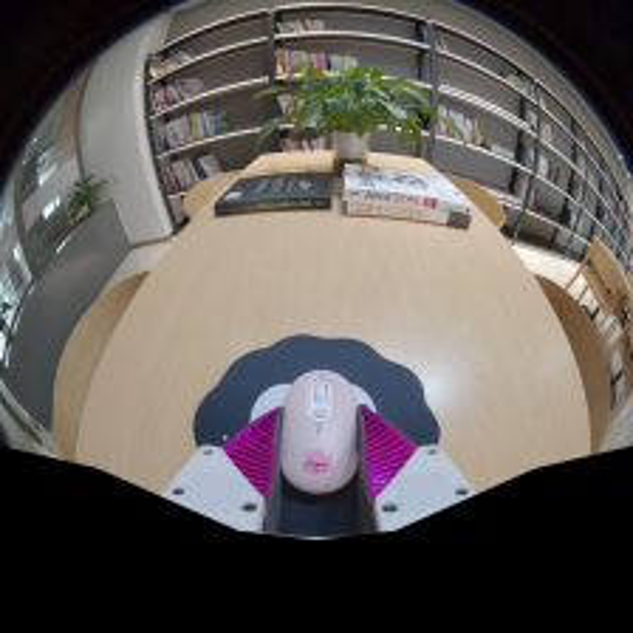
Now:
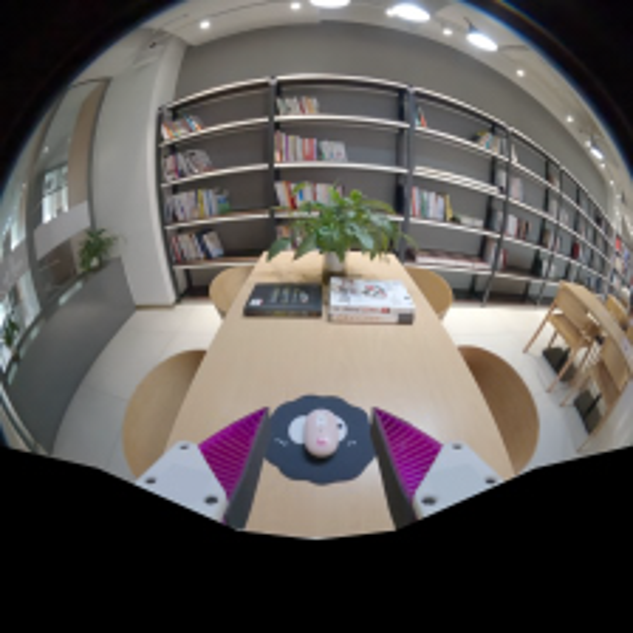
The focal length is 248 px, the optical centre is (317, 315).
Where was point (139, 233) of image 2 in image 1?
[130, 168]
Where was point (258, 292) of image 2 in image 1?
[240, 185]
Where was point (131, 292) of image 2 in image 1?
[125, 232]
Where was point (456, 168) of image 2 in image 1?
[483, 96]
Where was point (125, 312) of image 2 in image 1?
[120, 253]
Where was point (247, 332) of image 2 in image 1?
[216, 236]
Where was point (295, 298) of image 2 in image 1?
[291, 186]
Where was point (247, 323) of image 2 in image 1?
[217, 224]
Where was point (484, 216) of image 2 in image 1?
[515, 149]
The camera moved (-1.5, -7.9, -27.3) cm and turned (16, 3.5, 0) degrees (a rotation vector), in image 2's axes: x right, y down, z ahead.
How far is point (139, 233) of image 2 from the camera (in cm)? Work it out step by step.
Match in image 1: (130, 168)
Lens distortion: too large to triangulate
Depth by eye ≈ 183.7 cm
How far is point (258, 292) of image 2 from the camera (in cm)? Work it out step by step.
Match in image 1: (240, 185)
Lens distortion: too large to triangulate
Depth by eye ≈ 84.6 cm
